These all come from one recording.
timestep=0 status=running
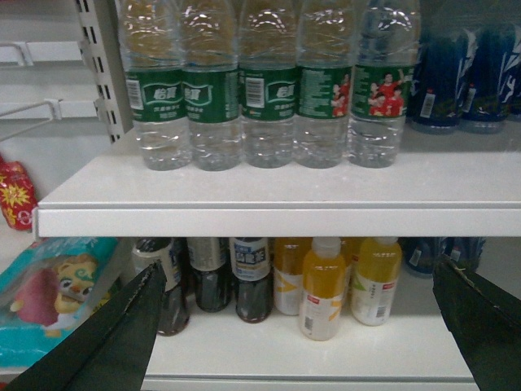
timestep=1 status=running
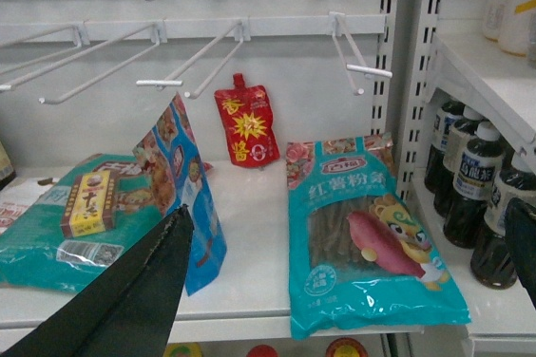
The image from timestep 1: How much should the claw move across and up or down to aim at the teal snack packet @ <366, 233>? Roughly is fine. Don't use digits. Right sixty-five millimetres; down two hundred eighty-nine millimetres.
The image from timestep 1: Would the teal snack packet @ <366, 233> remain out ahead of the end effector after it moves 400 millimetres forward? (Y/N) N.
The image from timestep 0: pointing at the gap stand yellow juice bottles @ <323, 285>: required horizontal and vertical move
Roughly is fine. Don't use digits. Right seventy-four millimetres; down two hundred seventy-one millimetres.
